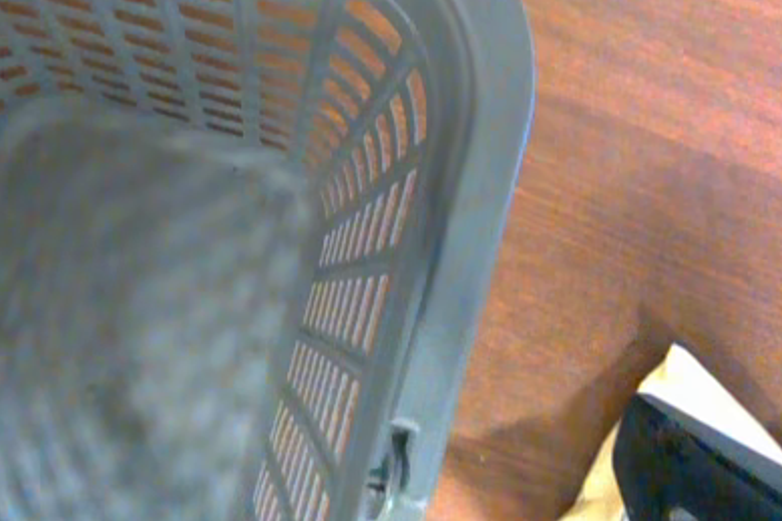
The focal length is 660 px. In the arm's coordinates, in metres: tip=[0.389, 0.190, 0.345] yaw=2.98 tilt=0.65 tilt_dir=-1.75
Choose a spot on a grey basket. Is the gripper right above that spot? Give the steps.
Grey basket: at (183, 45)
Going straight down, the gripper lands at: (290, 356)
Gap right in the image ≈ -0.052 m
Gap up in the image ≈ 0.147 m
Image right, in the arm's axes = (cos(yaw), sin(yaw)) = (cos(2.98), sin(2.98)) = (-0.987, 0.161)
Image up, in the arm's axes = (-sin(yaw), cos(yaw)) = (-0.161, -0.987)
Move = gap right × image right + gap up × image up = -0.052 × (-0.987, 0.161) + 0.147 × (-0.161, -0.987) = (0.028, -0.153) m
New position = tip + move = (0.389, 0.190) + (0.028, -0.153) = (0.417, 0.037) m
Length of the move = √(0.028² + (-0.153)²) = 0.156 m
Lined up (within 0.02 m)? 0.156 ≥ 0.02, so no
